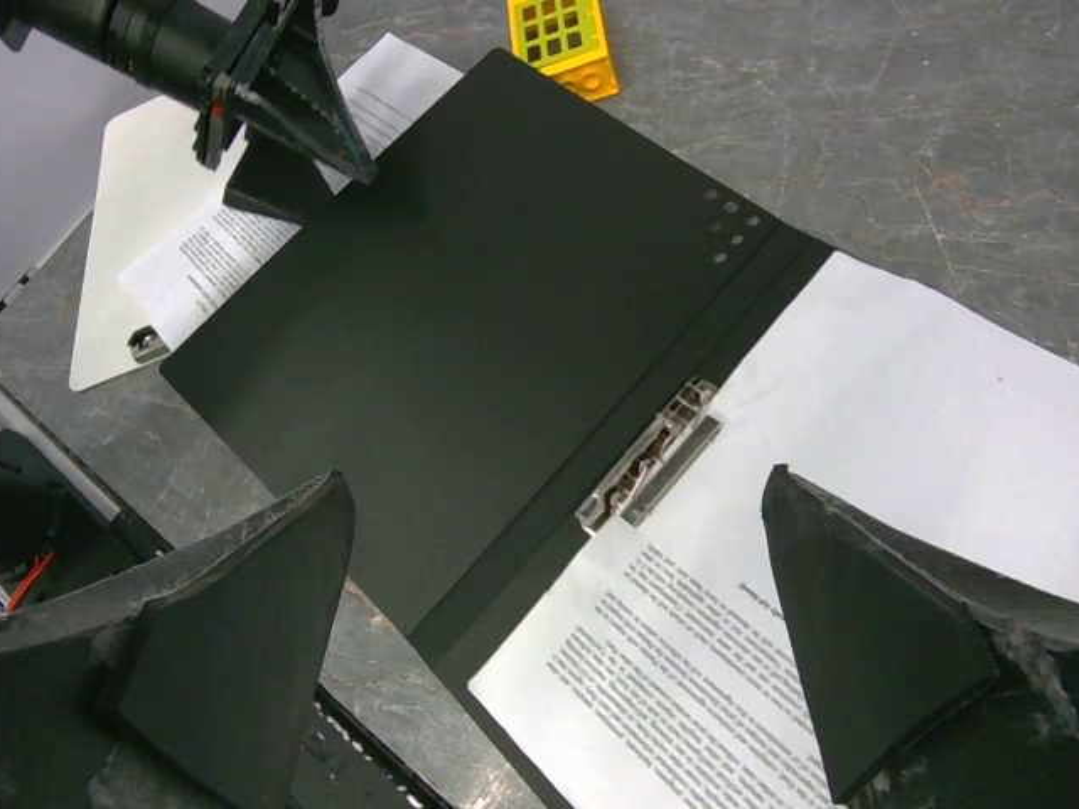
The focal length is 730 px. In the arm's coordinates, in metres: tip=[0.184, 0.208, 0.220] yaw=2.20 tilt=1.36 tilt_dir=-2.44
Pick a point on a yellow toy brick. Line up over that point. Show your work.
Yellow toy brick: pixel (565, 37)
Spot straight below the gripper: (702, 644)
Gap right in the picture ~ -0.055 m
Gap up in the picture ~ 0.387 m
Picture right, in the arm's axes = (cos(yaw), sin(yaw)) = (cos(2.20), sin(2.20)) = (-0.589, 0.808)
Picture up, in the arm's axes = (-sin(yaw), cos(yaw)) = (-0.808, -0.589)
Move = gap right * picture right + gap up * picture up = -0.055 * (-0.589, 0.808) + 0.387 * (-0.808, -0.589) = (-0.280, -0.272) m
New position = tip + move = (0.184, 0.208) + (-0.280, -0.272) = (-0.096, -0.064) m
Length of the move = sqrt((-0.280)**2 + (-0.272)**2) = 0.390 m
Lined up before moving (within 0.02 m)? 0.390 >= 0.02, so no
